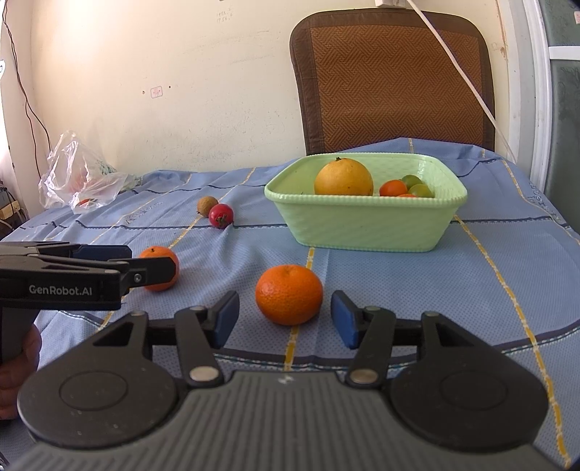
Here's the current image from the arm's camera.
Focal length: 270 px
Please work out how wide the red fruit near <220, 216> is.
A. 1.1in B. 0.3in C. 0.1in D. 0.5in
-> A
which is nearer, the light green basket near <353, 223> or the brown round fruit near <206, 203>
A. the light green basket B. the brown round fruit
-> A
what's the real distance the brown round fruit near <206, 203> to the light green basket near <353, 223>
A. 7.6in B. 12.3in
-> A
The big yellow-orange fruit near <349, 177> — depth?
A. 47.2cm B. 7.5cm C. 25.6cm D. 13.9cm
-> C
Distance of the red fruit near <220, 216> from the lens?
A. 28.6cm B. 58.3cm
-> A
